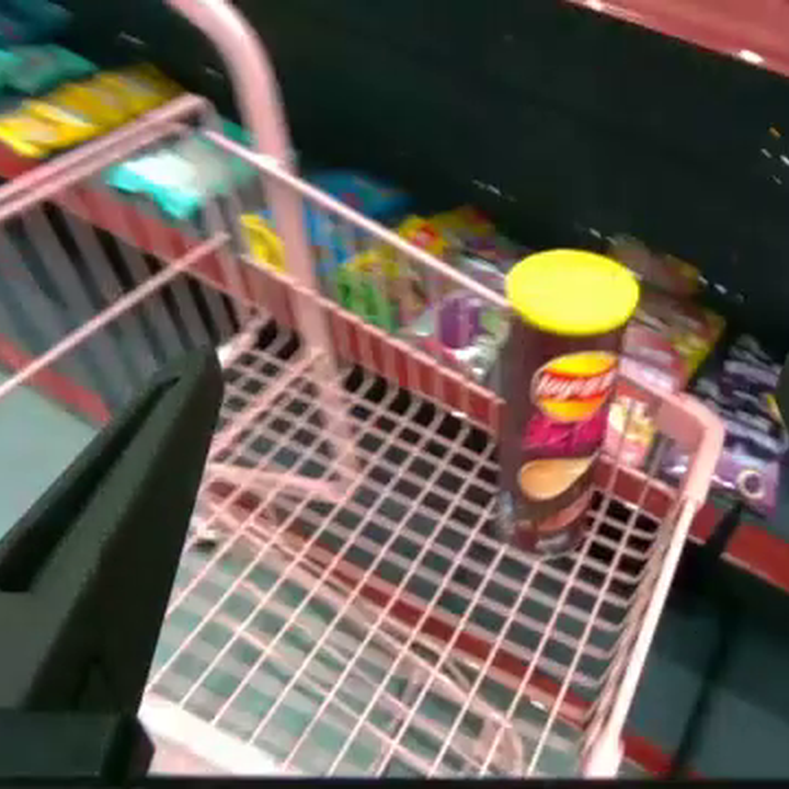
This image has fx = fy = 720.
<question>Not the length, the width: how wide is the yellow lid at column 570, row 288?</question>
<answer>About 7.0 cm.</answer>
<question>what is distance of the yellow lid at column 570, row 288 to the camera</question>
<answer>About 38.3 cm.</answer>
